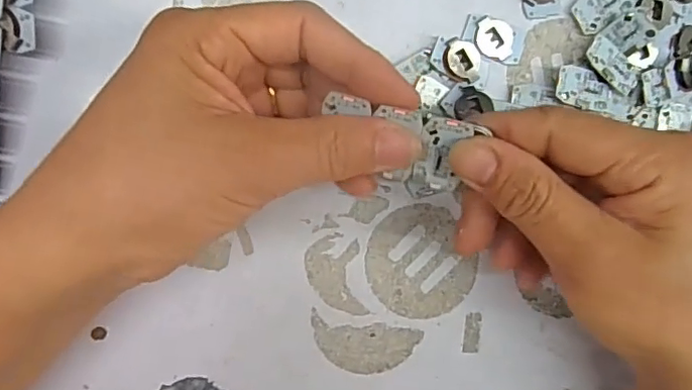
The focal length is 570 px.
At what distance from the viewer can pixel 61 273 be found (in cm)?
17.9

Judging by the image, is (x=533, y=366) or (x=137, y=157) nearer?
(x=137, y=157)

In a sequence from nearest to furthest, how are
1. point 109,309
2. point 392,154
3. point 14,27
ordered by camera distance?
point 392,154
point 14,27
point 109,309

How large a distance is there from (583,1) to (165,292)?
239mm

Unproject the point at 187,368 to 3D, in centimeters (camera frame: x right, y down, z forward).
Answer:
(-7.2, 7.9, 27.0)

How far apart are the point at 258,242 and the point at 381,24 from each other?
0.116 m

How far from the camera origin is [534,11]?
264 millimetres

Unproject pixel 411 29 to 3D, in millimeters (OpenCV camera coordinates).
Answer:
(31, -78, 264)

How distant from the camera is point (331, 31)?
186mm

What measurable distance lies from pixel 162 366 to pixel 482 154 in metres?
0.177

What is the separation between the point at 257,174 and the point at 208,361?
0.129 metres

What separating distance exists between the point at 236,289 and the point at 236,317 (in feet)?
0.043

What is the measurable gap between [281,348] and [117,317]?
0.244ft

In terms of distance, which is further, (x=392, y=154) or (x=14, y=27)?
(x=14, y=27)

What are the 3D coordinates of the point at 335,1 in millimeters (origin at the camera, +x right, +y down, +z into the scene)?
(-4, -89, 260)

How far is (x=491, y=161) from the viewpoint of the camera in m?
0.190

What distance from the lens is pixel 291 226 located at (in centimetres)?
26.7

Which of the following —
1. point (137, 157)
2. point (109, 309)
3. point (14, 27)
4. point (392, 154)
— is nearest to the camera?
point (137, 157)

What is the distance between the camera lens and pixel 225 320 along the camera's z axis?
0.880 feet

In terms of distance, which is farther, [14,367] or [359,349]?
[359,349]

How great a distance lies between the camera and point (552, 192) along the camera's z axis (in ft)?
0.604

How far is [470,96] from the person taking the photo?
0.253 meters

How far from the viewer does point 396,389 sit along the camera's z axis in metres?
0.277
